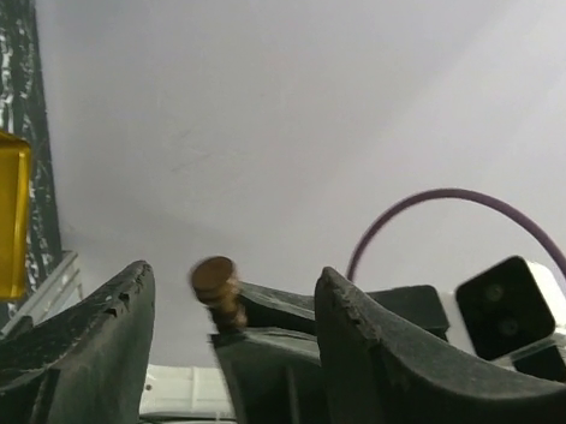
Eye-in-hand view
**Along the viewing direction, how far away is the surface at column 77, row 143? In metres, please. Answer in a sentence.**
I'd say 0.765 m.

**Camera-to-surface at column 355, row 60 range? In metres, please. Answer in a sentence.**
That's 0.751 m.

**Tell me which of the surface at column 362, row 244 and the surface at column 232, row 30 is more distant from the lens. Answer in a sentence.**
The surface at column 362, row 244 is further.

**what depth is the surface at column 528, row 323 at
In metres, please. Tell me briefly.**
Roughly 0.246 m from the viewpoint.

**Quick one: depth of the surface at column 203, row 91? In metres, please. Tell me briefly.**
Roughly 0.752 m from the viewpoint.

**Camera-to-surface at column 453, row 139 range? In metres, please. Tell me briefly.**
Estimated at 0.796 m.

